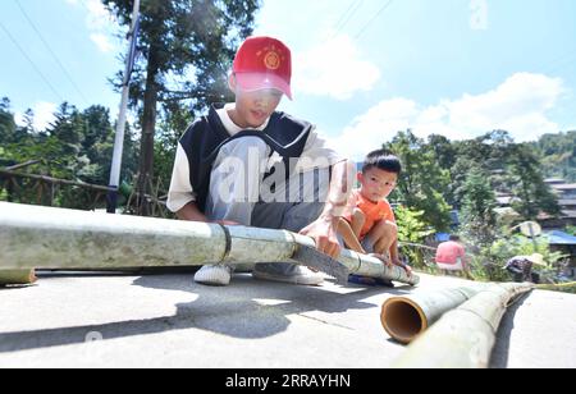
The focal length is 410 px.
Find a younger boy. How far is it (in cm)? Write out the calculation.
Location: (374, 210)
Edge pixels: (373, 252), (376, 151)
Size in pixels = sqrt((376 - 373)^2 + (252 - 151)^2) = 101 px
True size: about 46.0 cm
Distance from the camera = focal length * true size / size in pixels = 410 * 46.0 / 101 = 186.7 cm
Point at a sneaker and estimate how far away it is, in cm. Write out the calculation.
Location: (287, 274)
Edge pixels: (254, 269), (323, 278)
Size in pixels = sqrt((323 - 254)^2 + (278 - 269)^2) = 70 px
True size: about 24.0 cm
Distance from the camera = focal length * true size / size in pixels = 410 * 24.0 / 70 = 140.6 cm
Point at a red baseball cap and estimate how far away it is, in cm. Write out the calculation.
Location: (264, 65)
Edge pixels: (237, 53), (291, 78)
Size in pixels = sqrt((291 - 237)^2 + (78 - 53)^2) = 60 px
True size: about 20.3 cm
Distance from the camera = focal length * true size / size in pixels = 410 * 20.3 / 60 = 138.7 cm
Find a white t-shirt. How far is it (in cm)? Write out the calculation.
Location: (304, 165)
Edge pixels: (172, 177), (325, 145)
Size in pixels = sqrt((325 - 172)^2 + (177 - 145)^2) = 156 px
True size: about 54.8 cm
Distance from the camera = focal length * true size / size in pixels = 410 * 54.8 / 156 = 144.0 cm
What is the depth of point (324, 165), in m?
1.453
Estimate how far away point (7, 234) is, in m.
0.676
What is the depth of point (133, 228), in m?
0.791
